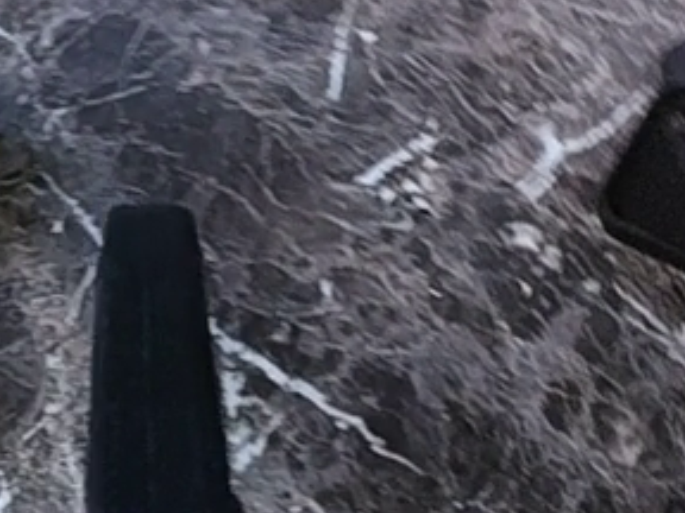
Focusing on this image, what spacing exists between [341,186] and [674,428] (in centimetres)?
17.4

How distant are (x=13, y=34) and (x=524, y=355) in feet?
1.407

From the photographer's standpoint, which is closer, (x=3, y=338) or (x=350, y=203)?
(x=350, y=203)

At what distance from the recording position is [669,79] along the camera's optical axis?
1.039ft

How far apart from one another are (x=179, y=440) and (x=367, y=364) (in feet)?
0.803

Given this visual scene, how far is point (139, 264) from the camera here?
88 mm

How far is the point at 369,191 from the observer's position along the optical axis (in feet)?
1.150

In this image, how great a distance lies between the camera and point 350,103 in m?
0.381

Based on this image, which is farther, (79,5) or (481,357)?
(79,5)

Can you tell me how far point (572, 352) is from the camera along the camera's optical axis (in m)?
0.284

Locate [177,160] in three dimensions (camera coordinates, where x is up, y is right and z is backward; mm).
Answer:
(49, -82, -403)

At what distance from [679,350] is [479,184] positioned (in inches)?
4.23

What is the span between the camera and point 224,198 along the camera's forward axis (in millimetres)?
378

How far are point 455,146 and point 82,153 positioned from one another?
21.1cm

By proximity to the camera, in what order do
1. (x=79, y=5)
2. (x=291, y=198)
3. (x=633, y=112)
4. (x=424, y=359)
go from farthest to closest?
(x=79, y=5) > (x=291, y=198) > (x=633, y=112) > (x=424, y=359)

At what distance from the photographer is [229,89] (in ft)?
1.365

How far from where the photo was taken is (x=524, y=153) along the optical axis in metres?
0.333

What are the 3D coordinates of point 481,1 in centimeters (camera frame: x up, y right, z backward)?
(12.3, 7.1, -38.5)

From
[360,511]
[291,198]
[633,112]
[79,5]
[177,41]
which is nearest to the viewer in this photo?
[360,511]

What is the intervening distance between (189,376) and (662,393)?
0.757ft

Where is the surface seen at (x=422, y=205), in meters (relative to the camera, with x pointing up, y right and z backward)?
(0.021, 0.033, -0.338)

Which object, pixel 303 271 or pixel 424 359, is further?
pixel 303 271

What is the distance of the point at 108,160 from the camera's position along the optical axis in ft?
1.385
